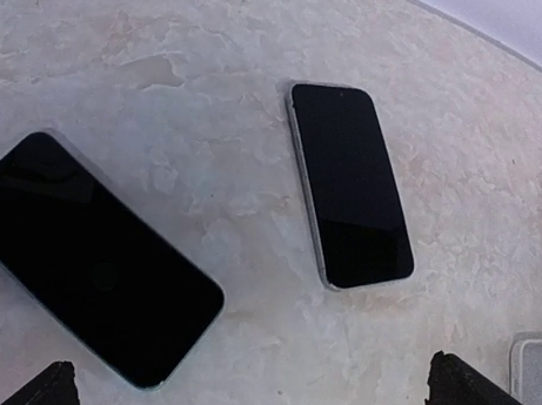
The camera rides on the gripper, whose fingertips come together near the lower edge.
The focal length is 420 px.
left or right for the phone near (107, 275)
left
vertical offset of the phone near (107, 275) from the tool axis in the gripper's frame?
The gripper should go 4.5 cm down.
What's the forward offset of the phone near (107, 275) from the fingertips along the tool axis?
The phone near (107, 275): 9.9 cm.
